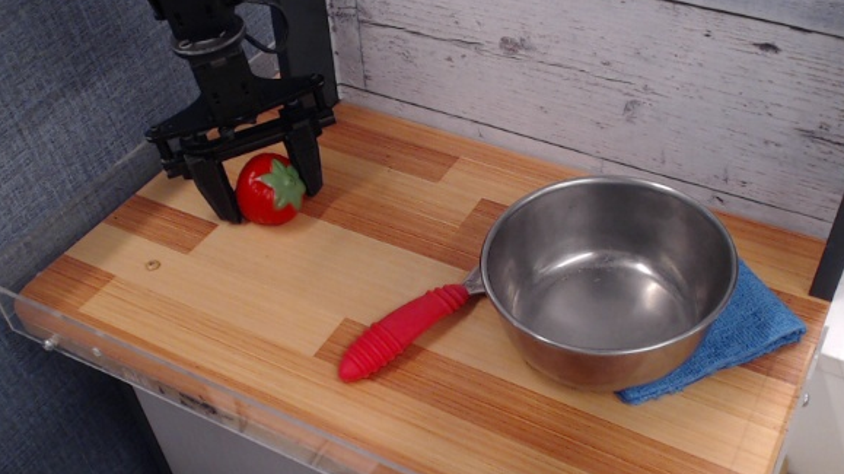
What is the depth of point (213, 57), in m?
0.450
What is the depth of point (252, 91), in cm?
47.7
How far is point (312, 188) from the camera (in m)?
0.527
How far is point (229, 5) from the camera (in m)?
0.453
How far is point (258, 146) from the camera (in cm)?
50.6
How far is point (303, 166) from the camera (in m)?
0.514
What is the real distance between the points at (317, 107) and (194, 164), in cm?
7.6
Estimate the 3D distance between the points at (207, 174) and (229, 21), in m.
0.087
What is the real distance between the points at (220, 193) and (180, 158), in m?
0.029
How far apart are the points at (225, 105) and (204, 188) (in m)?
0.051
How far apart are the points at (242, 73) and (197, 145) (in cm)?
5.1
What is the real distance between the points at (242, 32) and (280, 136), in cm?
6.8
